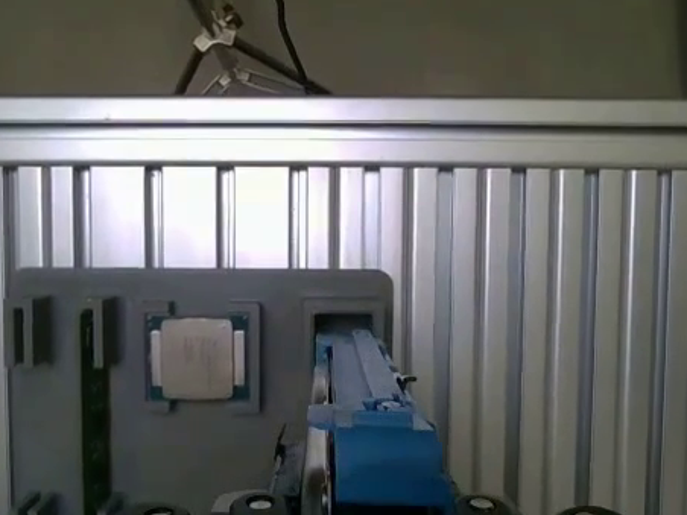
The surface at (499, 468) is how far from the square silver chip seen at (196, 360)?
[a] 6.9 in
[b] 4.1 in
[a]
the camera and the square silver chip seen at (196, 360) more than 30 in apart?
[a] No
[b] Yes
[a]
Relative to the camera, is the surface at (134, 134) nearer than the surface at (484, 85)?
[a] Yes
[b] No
[a]
